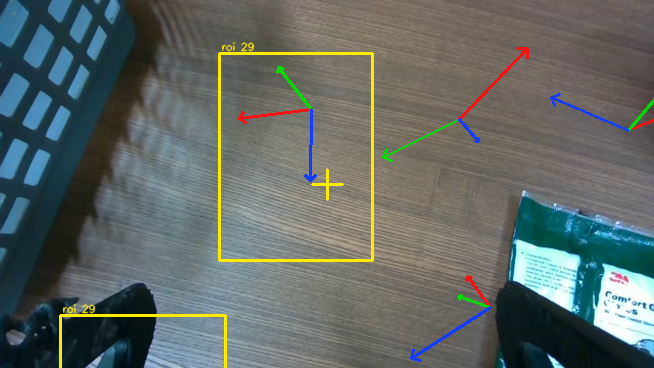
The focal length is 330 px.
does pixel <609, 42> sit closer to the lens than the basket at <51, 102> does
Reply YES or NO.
NO
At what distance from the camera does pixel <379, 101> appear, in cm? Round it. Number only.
32
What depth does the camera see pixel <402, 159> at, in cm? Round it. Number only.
31
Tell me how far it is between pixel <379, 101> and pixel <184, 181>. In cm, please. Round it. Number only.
20
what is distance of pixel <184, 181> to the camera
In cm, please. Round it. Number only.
30
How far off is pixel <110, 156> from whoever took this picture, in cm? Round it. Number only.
30
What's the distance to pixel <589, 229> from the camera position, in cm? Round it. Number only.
29
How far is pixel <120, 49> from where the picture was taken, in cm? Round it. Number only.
30
